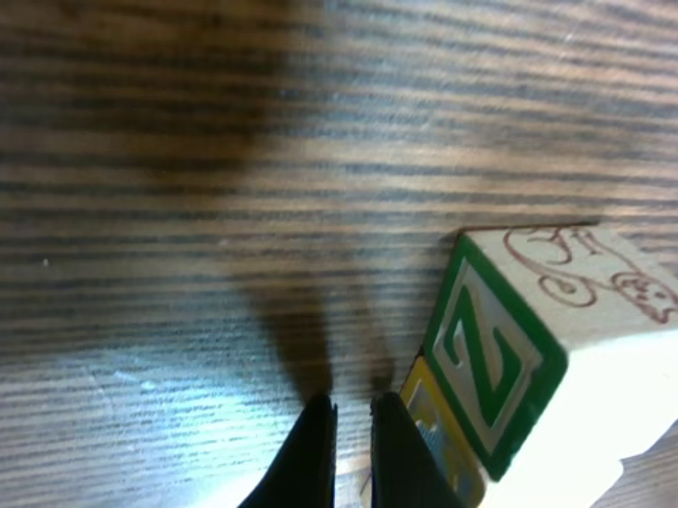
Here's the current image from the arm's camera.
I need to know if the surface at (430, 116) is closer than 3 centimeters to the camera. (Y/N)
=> N
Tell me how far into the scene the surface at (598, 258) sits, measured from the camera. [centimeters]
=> 7.3
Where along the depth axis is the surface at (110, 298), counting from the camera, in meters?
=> 0.068
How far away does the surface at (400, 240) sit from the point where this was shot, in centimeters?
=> 7.5
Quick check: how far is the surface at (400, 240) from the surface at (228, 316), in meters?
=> 0.031
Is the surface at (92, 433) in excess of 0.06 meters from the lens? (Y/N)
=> Y
